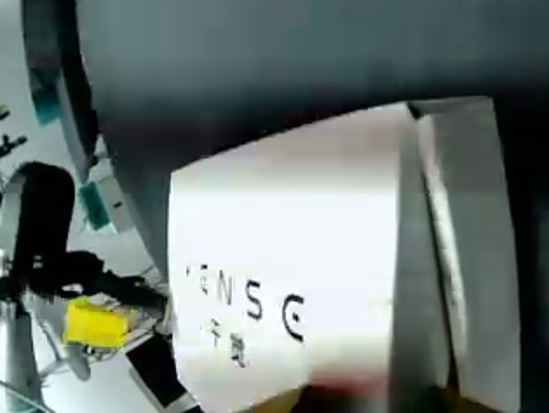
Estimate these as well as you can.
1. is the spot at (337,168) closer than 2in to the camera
no
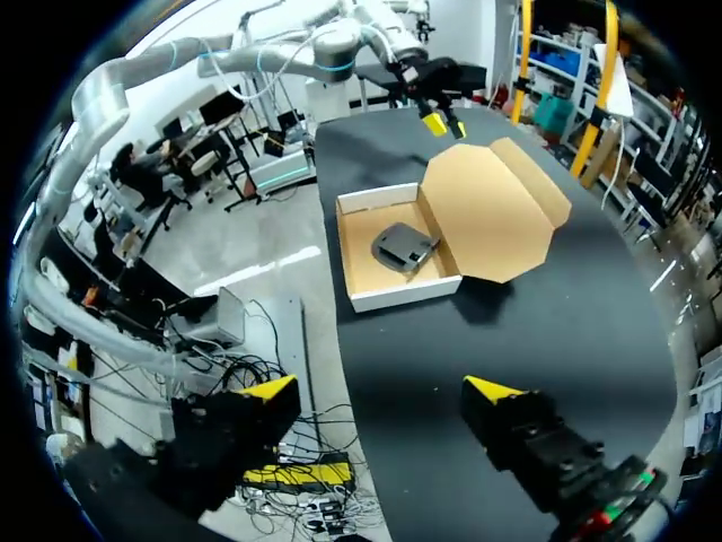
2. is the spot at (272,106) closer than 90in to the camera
yes
